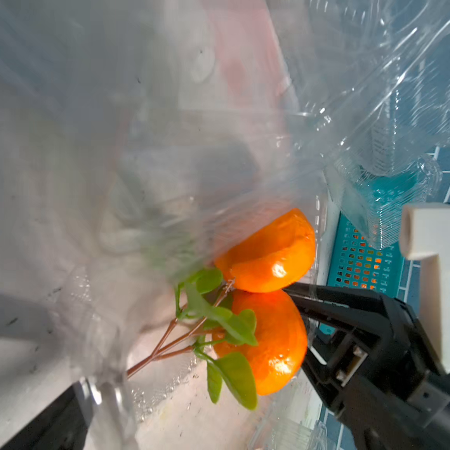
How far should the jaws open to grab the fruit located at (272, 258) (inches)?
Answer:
about 1.3 in
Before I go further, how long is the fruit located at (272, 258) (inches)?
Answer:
about 2.1 in
